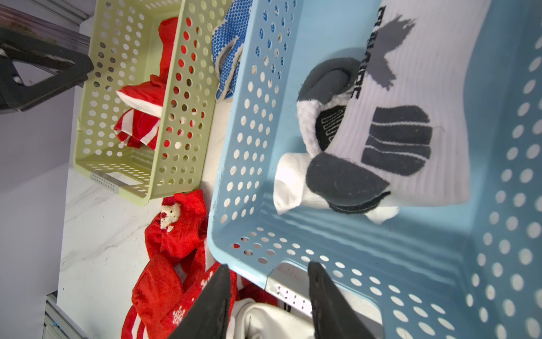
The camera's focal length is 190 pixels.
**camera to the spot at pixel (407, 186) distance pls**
The camera is 12.3 cm from the spot at pixel (407, 186).

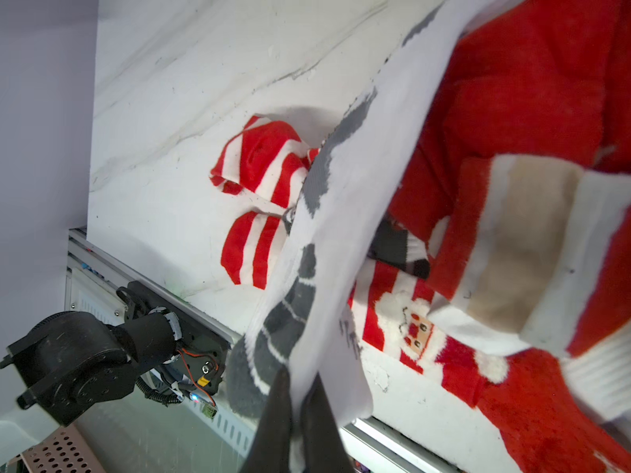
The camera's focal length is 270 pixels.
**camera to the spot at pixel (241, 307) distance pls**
The camera is 30.2 cm from the spot at pixel (241, 307).

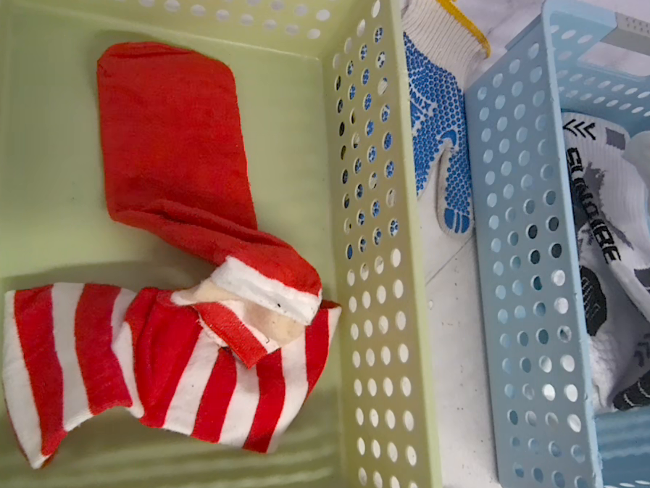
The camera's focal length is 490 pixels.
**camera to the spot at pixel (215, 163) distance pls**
The camera is 28.9 cm from the spot at pixel (215, 163).

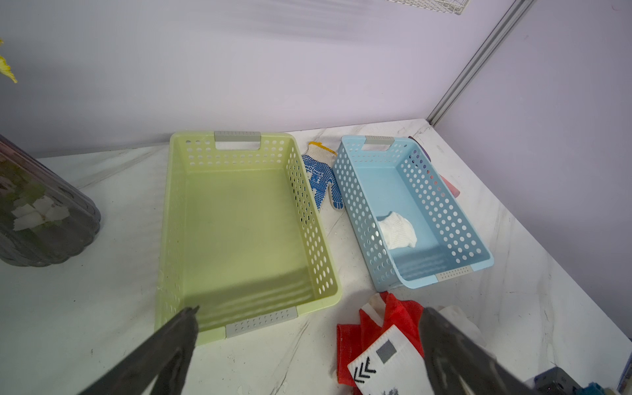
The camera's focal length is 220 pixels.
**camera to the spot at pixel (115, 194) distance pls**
The camera is 36.4 cm from the spot at pixel (115, 194).

